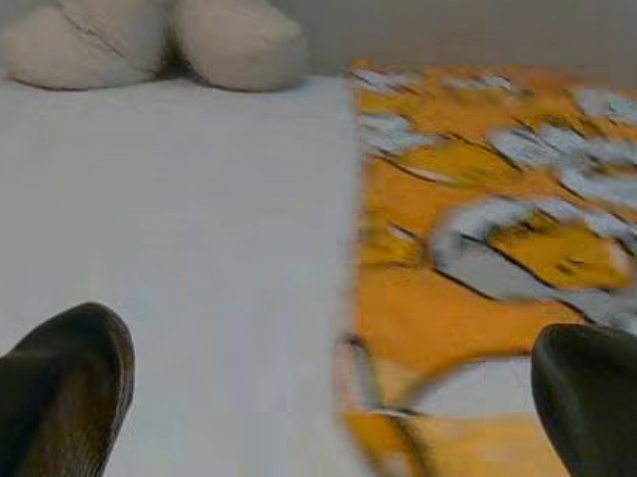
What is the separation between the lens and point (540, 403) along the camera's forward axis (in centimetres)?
10.5

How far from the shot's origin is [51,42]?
94.0 cm

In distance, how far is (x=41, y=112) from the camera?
832 millimetres

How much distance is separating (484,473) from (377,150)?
49.5 cm

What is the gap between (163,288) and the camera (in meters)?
0.44

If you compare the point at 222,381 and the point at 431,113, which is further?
the point at 431,113

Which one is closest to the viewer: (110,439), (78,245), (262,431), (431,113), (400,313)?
(110,439)

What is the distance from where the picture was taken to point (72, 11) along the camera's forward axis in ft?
3.16

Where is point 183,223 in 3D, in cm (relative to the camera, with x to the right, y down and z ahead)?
(-11.6, -1.2, 54.0)

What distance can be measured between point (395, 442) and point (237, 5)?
0.81 metres

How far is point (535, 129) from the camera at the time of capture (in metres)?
0.83

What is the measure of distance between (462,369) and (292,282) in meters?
0.15

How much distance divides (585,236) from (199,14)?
66.8 centimetres

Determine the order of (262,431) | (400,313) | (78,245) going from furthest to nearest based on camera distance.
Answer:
(78,245), (400,313), (262,431)

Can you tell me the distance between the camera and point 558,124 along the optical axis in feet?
2.80

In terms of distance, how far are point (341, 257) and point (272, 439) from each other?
209 mm

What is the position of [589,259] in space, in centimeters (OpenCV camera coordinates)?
(20.4, 1.7, 48.9)

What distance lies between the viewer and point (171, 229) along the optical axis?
529mm

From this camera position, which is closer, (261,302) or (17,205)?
(261,302)

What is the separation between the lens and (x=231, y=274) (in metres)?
0.46

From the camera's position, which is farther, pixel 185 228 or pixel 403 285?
pixel 185 228

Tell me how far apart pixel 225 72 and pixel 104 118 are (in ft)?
0.72

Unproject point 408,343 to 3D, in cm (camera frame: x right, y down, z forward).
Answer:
(5.2, 6.2, 37.0)
